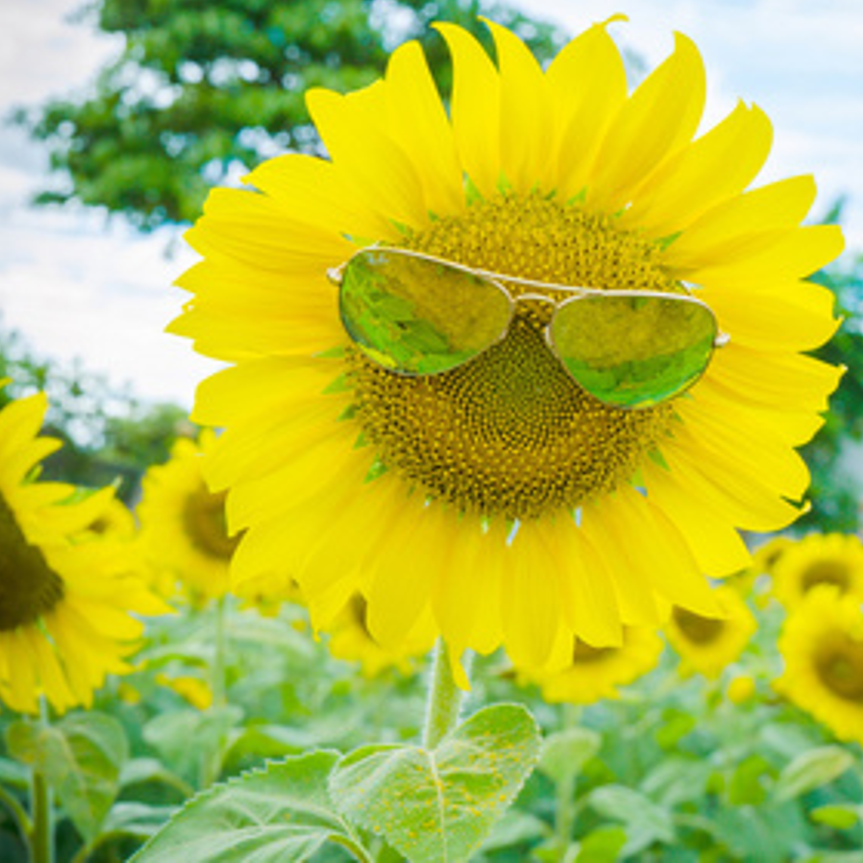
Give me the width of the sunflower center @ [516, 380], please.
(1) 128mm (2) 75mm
1
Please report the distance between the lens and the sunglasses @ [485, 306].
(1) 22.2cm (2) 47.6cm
2
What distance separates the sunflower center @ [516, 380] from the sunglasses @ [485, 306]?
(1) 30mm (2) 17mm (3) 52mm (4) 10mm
3
